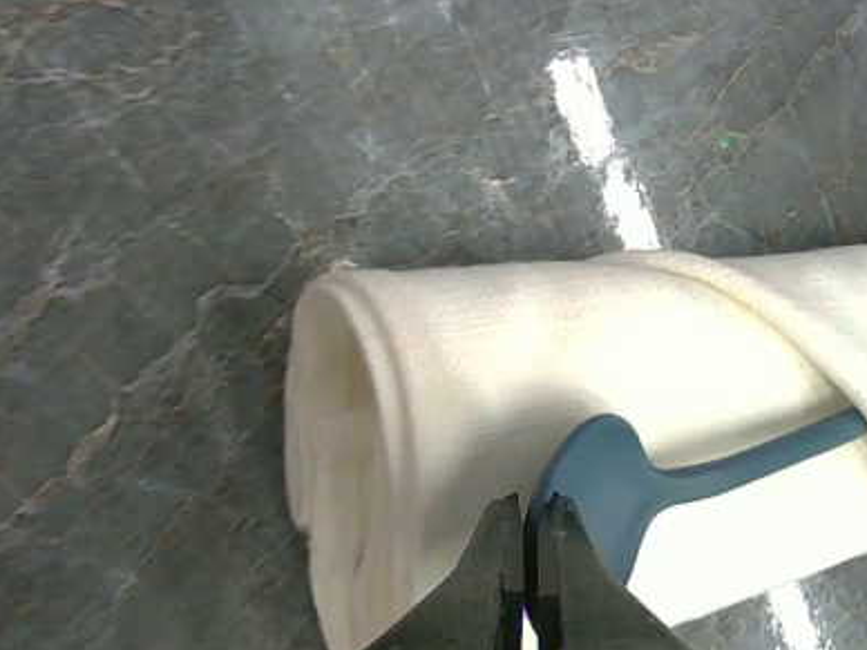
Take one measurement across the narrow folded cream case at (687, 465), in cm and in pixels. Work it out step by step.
Physical size ≈ 8.4 cm
Opposite edges: (675, 253), (697, 614)
Apparent size = sqrt((697 - 675)^2 + (614 - 253)^2) = 362 px
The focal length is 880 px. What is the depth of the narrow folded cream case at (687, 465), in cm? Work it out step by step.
Distance = focal length * physical size / apparent size = 880 * 8.4 / 362 = 20.4 cm
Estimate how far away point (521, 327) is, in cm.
16.1
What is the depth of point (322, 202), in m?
0.17
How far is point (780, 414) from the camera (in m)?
0.20
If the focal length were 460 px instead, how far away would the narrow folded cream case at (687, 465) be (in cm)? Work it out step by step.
Distance = focal length * physical size / apparent size = 460 * 8.4 / 362 = 10.7 cm
